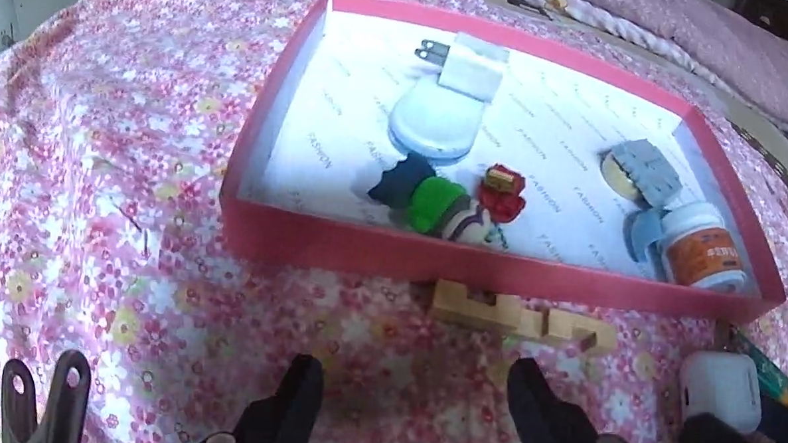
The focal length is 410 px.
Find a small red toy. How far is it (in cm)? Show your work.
Location: (502, 195)
Edge pixels: (480, 183), (525, 207)
Size in pixels = √((525 − 480)² + (207 − 183)²) = 51 px
Physical size ≈ 2.2 cm
Distance from the camera = focal length × physical size ÷ size in pixels = 410 × 2.2 ÷ 51 = 17.7 cm
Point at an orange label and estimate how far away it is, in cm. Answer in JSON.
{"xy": [705, 255], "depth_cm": 15.0}
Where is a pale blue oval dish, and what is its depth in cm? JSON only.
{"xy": [436, 122], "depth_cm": 17.8}
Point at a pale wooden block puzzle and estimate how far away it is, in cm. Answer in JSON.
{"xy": [516, 318], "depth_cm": 14.4}
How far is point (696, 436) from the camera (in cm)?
11.3
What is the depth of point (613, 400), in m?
0.141
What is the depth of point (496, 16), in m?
0.378
